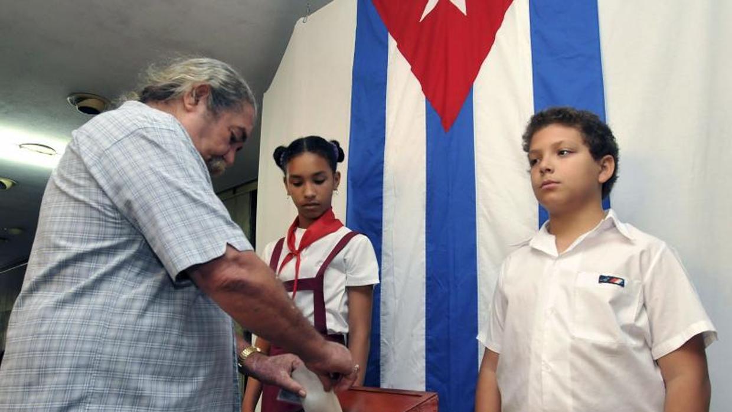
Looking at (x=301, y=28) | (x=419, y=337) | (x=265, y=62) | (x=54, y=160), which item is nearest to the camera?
(x=419, y=337)

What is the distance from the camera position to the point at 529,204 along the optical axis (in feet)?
4.97

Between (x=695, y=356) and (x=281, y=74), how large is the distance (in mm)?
2105

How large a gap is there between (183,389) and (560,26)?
1.27 metres

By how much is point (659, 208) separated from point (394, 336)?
2.65ft

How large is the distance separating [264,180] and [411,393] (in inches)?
68.0

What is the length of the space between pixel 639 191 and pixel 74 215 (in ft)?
3.77

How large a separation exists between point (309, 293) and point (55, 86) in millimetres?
2539

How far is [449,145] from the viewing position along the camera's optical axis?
5.66 ft

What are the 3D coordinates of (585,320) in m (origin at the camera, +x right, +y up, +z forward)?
(0.40, -0.21, 1.06)

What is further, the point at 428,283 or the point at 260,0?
the point at 260,0

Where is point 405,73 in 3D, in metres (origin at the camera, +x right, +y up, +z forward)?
(0.13, 0.43, 1.89)

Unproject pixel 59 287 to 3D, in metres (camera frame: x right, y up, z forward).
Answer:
(-0.45, -0.12, 0.86)

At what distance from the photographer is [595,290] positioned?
1.06 meters

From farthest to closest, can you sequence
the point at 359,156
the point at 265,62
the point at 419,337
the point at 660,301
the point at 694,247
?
the point at 265,62, the point at 359,156, the point at 419,337, the point at 694,247, the point at 660,301

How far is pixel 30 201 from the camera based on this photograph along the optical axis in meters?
5.87

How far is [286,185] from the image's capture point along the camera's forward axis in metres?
1.74

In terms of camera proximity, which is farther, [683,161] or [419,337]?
[419,337]

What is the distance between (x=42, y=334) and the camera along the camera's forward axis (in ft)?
2.72

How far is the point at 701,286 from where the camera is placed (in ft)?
3.97

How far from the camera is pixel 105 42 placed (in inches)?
111

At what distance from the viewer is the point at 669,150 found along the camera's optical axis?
1.30 m

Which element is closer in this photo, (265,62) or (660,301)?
(660,301)
